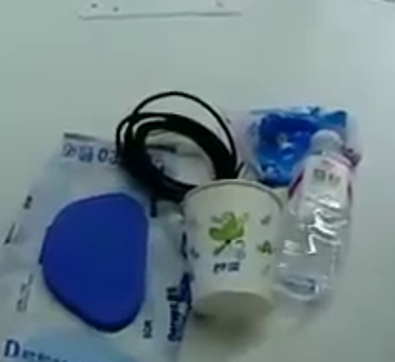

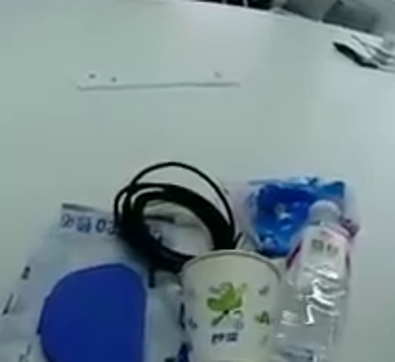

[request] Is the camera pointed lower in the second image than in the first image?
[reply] no
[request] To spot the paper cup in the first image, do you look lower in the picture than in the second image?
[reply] no
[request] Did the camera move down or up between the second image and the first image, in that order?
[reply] down
